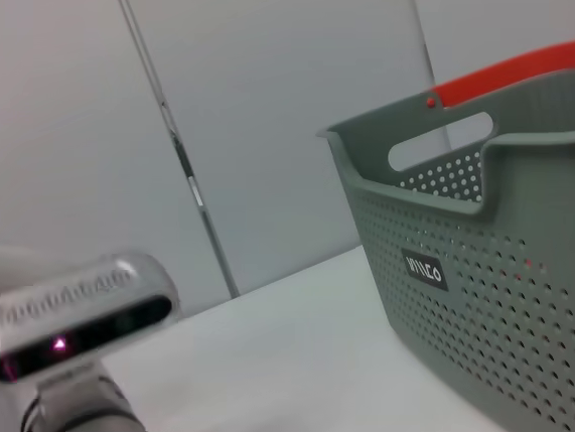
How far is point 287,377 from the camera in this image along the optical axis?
1.805 feet

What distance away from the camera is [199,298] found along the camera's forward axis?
2.645 feet

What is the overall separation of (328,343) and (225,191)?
281 mm

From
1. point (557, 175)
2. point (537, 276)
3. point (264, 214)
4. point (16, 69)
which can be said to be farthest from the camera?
point (264, 214)

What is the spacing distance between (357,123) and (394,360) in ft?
0.69

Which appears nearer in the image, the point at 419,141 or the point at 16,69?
the point at 16,69

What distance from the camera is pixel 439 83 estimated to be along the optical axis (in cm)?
83.2

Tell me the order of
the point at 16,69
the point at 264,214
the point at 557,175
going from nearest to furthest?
the point at 557,175 < the point at 16,69 < the point at 264,214

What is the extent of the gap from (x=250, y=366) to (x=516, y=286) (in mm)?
347

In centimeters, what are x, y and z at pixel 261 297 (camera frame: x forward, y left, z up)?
(77.1, 3.3, -10.3)

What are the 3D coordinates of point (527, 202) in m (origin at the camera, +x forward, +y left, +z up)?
(0.270, -0.106, 0.006)

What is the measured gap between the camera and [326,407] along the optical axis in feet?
1.58

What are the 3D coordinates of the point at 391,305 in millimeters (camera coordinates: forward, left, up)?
(509, -87, -75)

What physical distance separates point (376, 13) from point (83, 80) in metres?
0.38

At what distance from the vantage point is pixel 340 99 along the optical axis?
80.3 cm

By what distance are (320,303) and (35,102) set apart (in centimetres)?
40.3

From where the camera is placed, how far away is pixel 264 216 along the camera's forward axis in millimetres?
807

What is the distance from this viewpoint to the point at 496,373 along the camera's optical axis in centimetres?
35.8

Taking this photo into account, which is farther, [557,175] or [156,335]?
[156,335]

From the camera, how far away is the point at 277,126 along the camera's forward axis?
78.9 centimetres

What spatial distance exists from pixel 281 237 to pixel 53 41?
0.36m

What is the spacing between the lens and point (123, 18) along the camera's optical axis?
71.8 cm

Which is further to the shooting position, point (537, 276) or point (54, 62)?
point (54, 62)
